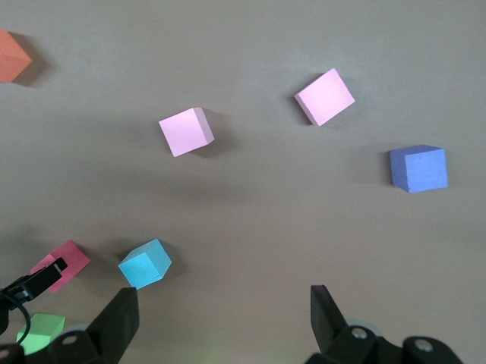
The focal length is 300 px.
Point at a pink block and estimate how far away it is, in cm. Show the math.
Location: (326, 96)
Endpoints: (305, 112), (344, 84)
Size in pixels = √((344 - 305)² + (112 - 84)²) = 48 px
Actual size ≈ 6.7 cm
Distance from the camera = focal length × actual size / size in pixels = 300 × 6.7 / 48 = 41.9 cm
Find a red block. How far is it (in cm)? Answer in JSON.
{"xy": [74, 258], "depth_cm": 56.6}
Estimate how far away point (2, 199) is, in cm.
57.5
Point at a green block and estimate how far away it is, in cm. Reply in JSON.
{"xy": [46, 326], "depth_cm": 60.7}
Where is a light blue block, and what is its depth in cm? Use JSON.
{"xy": [144, 267], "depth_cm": 51.9}
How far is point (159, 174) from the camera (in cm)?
53.7
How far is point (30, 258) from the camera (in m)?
0.607
